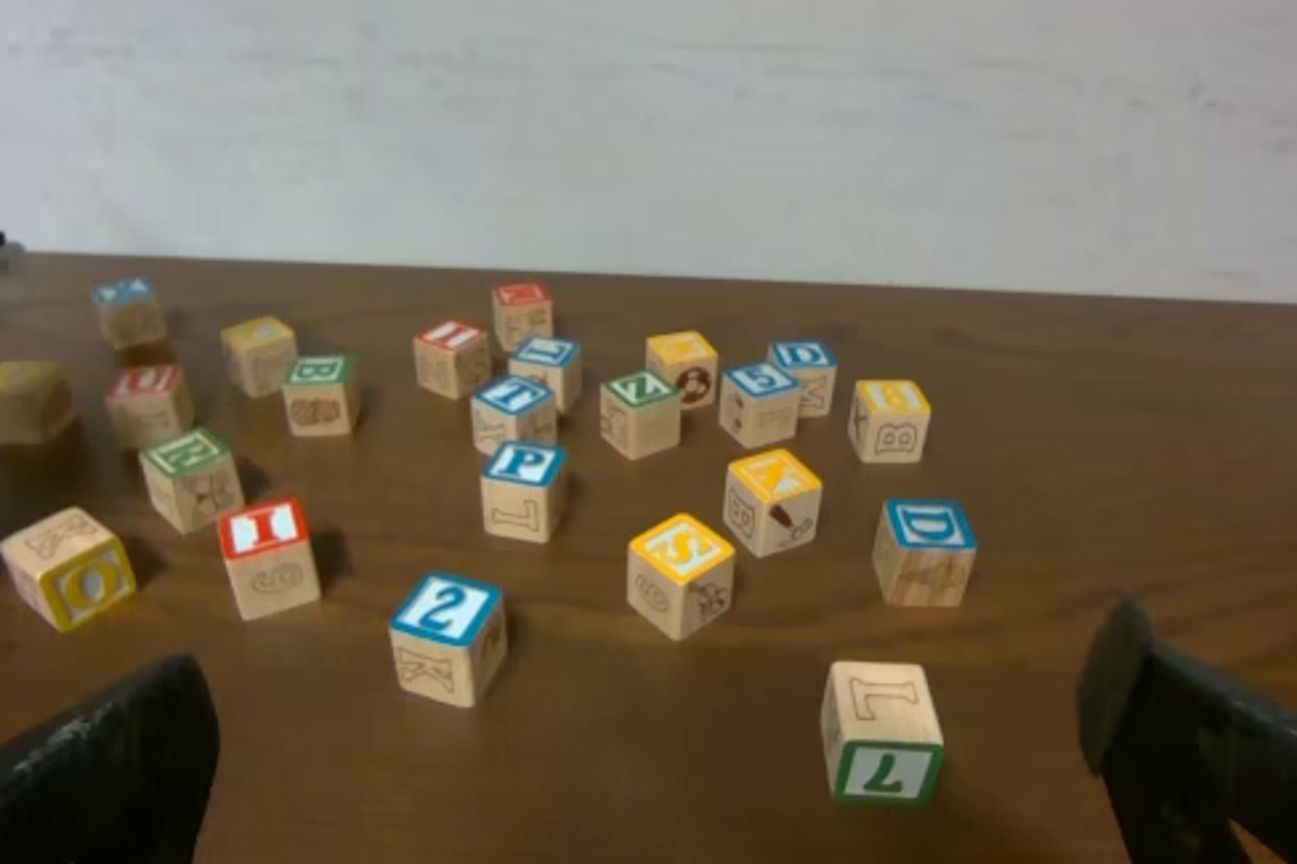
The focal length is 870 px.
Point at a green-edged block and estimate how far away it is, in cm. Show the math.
Location: (891, 769)
Opposite edges: (838, 773), (936, 773)
Size in the image = 936 - 838 = 98 px
Actual size ~ 2.9 cm
Depth = focal length * actual size / size in the image = 870 * 2.9 / 98 = 25.7 cm
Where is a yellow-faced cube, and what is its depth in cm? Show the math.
Location: (679, 556)
Opposite edges: (641, 536), (718, 613)
Size in the image = sqrt((718 - 641)**2 + (613 - 536)**2) = 109 px
Actual size ~ 4.1 cm
Depth = focal length * actual size / size in the image = 870 * 4.1 / 109 = 32.7 cm
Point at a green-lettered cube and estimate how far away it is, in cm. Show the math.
Location: (878, 708)
Opposite edges: (882, 663), (882, 801)
Size in the image = 801 - 663 = 138 px
Actual size ~ 4.1 cm
Depth = focal length * actual size / size in the image = 870 * 4.1 / 138 = 25.8 cm
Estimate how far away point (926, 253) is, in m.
0.591
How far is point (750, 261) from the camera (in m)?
0.602
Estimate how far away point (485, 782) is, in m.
0.269
